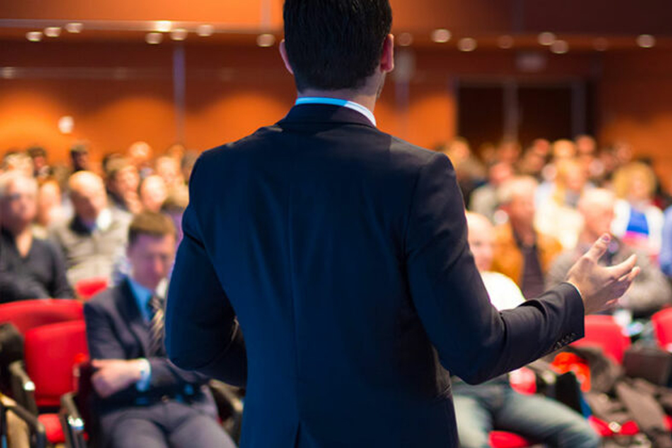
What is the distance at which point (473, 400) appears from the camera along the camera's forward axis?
343 cm

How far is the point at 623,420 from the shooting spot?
3.85 metres

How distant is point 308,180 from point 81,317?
115 inches

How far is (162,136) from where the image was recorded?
477 inches

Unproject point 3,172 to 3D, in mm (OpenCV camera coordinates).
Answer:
(-2351, -362, 6234)

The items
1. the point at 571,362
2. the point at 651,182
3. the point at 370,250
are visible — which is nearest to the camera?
the point at 370,250

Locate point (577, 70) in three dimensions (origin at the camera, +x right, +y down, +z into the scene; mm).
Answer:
(3901, -2484, 14258)

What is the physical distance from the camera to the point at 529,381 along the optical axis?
3818 mm

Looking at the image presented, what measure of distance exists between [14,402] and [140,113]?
888cm

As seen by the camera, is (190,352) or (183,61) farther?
(183,61)

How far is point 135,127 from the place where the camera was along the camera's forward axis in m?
12.0

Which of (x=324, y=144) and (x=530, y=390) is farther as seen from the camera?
(x=530, y=390)

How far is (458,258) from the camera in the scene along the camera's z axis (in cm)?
126

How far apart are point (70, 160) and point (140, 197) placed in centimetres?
415

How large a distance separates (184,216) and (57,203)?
202 inches

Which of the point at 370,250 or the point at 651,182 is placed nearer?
the point at 370,250

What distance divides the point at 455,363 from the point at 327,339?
191mm

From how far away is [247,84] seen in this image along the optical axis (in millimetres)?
12453

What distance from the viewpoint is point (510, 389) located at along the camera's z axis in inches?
140

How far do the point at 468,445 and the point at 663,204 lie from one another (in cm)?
661

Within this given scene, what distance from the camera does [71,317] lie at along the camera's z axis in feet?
13.0

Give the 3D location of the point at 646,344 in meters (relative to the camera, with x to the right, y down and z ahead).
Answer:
(1.50, 0.58, 4.25)

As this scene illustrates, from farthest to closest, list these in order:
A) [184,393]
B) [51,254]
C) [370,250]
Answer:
[51,254], [184,393], [370,250]
